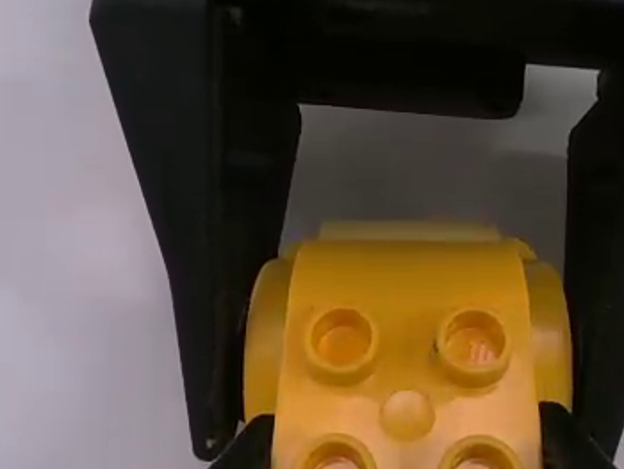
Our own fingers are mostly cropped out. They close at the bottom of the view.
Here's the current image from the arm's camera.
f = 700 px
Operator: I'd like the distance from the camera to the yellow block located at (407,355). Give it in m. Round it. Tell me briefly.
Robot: I'd say 0.09 meters.
